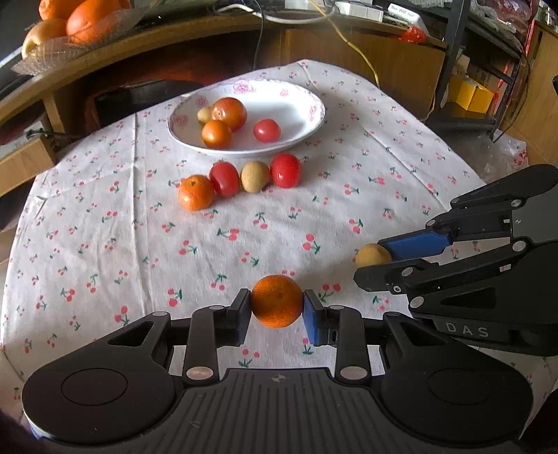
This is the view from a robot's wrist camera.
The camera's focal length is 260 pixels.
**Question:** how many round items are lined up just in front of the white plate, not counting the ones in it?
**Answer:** There are four in the row.

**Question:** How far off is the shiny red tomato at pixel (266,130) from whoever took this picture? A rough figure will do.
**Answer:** about 0.26 m

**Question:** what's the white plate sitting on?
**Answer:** a floral tablecloth

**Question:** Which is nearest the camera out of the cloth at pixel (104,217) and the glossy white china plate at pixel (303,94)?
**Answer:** the cloth

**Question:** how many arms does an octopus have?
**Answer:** eight

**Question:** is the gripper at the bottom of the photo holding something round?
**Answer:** Yes, it is.

